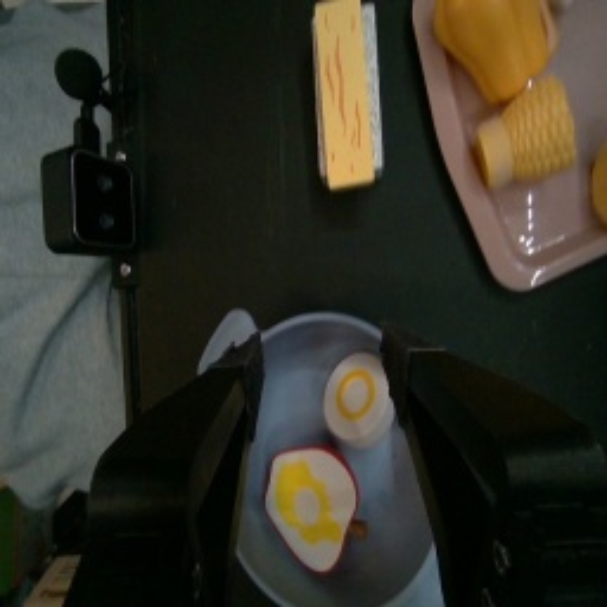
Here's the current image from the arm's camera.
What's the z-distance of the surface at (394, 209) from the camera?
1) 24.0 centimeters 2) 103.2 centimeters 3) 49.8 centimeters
1) 24.0 centimeters
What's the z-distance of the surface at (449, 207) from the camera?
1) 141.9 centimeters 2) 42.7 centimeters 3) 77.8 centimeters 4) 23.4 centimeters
4) 23.4 centimeters
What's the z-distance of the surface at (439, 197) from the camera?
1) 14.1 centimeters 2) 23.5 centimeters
2) 23.5 centimeters
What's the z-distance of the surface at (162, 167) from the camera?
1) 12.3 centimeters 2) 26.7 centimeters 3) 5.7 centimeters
2) 26.7 centimeters
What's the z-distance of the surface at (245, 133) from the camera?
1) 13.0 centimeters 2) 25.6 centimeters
2) 25.6 centimeters
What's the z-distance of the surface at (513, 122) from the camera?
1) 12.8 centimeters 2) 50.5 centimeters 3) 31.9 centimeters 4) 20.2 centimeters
4) 20.2 centimeters
